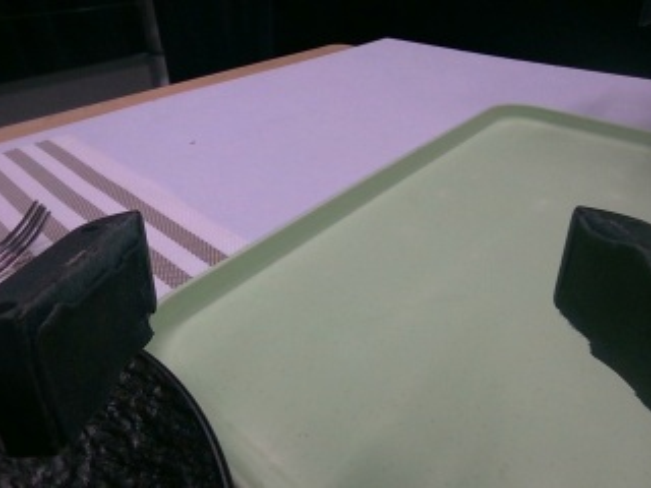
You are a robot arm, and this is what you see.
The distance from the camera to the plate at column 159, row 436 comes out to thirteen centimetres.
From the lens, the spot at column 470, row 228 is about twenty-five centimetres away.
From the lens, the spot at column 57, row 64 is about one hundred forty-two centimetres away.
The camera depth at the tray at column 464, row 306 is twenty centimetres.
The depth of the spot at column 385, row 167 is twenty-eight centimetres.
